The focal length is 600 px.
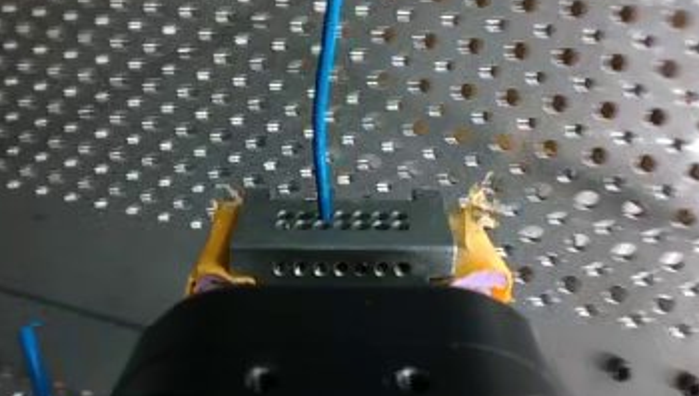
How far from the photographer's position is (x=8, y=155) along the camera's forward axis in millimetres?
347

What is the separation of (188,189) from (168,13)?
91mm

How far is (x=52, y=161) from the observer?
340 mm

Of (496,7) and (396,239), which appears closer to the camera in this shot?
(396,239)

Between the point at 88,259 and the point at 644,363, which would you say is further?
the point at 88,259

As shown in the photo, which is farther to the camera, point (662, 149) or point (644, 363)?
point (644, 363)

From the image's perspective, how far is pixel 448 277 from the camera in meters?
0.115

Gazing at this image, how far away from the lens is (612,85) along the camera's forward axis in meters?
0.258

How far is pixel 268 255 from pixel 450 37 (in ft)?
0.619

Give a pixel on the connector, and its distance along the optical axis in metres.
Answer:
(338, 249), 0.111 metres

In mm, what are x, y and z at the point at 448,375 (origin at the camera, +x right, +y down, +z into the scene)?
(12, 21, 73)

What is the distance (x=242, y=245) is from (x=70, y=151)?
0.264 metres

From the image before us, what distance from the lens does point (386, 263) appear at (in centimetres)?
11.2

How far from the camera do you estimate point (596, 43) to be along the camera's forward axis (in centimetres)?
25.8

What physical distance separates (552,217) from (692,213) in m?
0.056

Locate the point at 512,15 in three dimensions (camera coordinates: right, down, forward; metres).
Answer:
(0.071, -0.080, 0.262)

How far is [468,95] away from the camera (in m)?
0.276

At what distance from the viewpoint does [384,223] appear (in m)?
0.117
